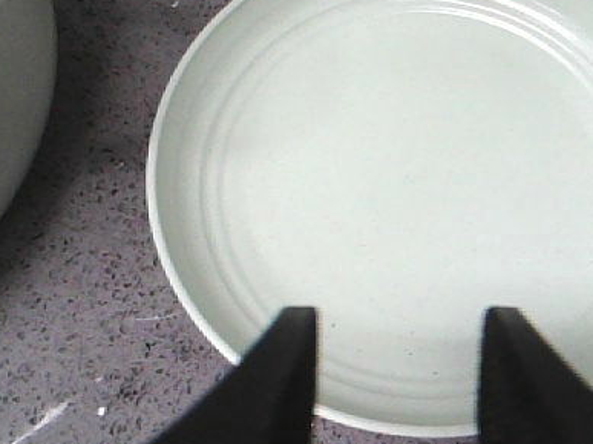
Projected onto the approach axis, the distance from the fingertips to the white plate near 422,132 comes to 18.6 centimeters.
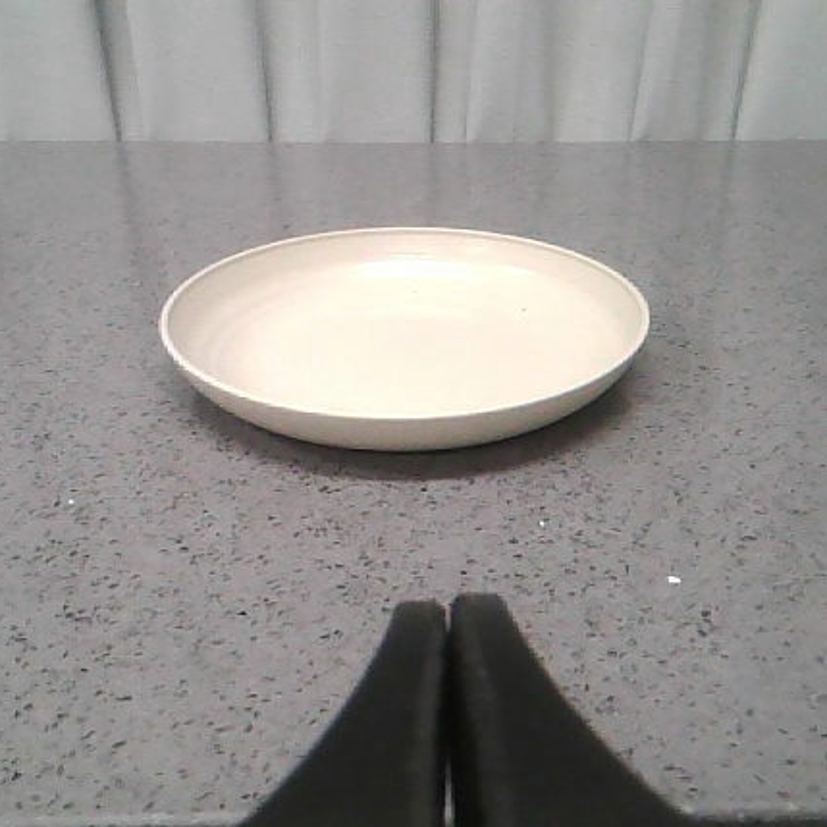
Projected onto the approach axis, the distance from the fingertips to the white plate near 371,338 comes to 30.2 centimeters.
